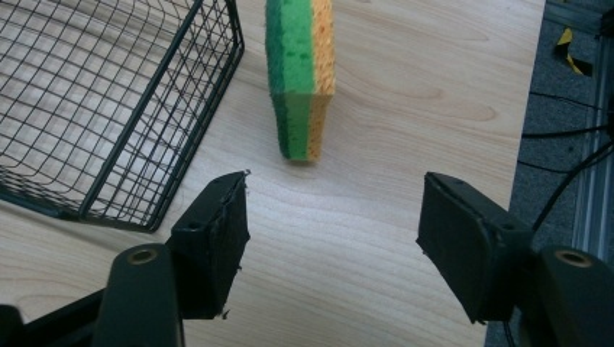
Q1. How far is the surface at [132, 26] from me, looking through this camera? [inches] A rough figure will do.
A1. Roughly 9 in.

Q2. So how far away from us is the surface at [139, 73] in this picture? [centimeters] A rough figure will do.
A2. I'd say 22 cm.

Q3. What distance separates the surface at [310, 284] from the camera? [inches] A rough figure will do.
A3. I'd say 8 in.

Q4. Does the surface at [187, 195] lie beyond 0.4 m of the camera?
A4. no

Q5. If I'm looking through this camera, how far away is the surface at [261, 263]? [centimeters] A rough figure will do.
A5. Roughly 19 cm.

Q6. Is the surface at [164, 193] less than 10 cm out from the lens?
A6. no

